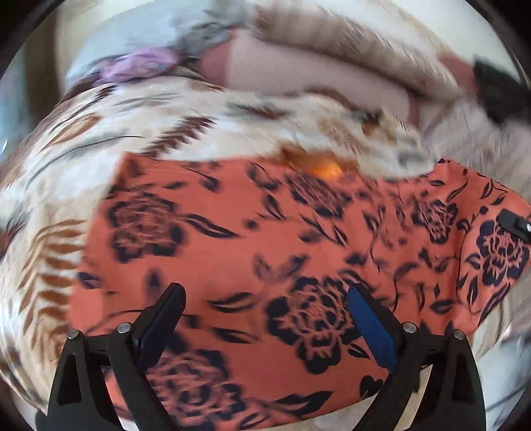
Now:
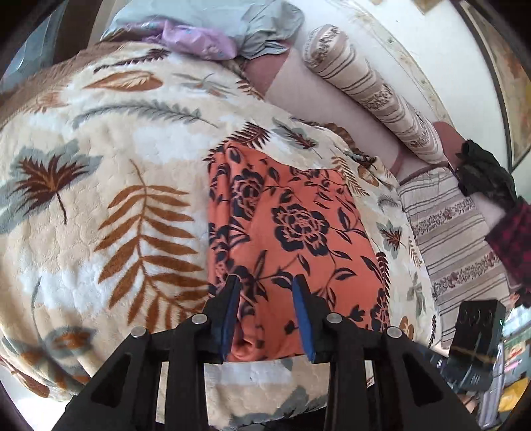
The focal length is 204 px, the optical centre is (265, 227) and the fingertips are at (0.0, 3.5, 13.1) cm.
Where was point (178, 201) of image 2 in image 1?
[75, 231]
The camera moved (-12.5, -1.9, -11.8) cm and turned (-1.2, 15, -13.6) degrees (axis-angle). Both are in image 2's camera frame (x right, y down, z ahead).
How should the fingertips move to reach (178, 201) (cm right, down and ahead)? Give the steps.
Same point in image 1: (75, 231)
Lens distortion: too large to triangulate
Estimated depth ≈ 19.9 cm
Right of the camera ≈ -9.1 cm
Down from the camera ≈ -2.7 cm
Offset = (right, down, depth) - fingertips = (-9.1, -2.7, 19.9) - (0.0, 3.5, 13.1) = (-9.1, -6.2, 6.8) cm
Between the fingers? no
